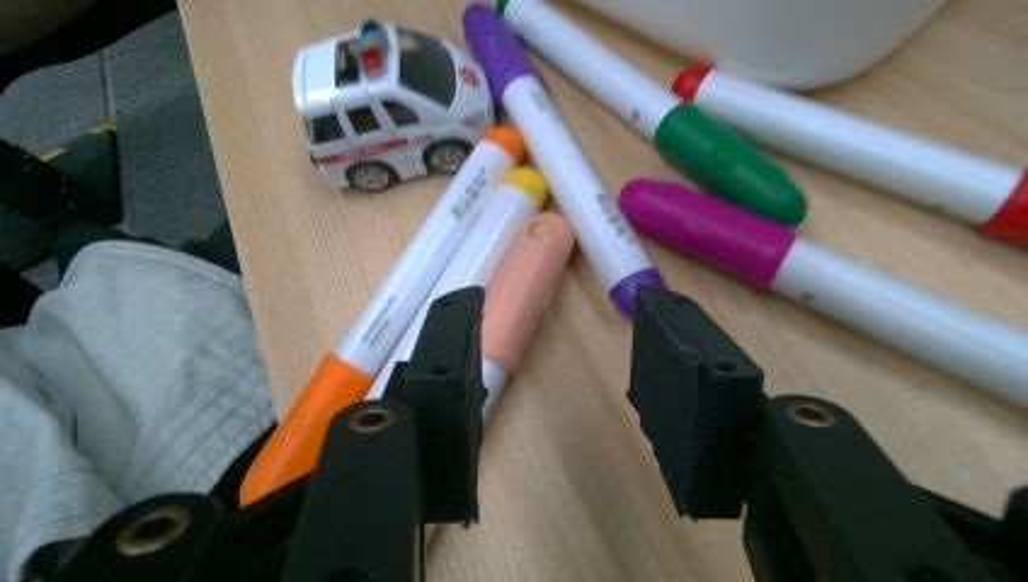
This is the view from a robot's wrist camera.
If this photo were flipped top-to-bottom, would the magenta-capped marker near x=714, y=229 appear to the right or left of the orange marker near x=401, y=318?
Right
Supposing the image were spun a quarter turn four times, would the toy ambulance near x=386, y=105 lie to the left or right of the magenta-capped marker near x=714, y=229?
Left
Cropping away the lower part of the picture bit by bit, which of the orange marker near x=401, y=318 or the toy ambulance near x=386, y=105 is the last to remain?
The toy ambulance
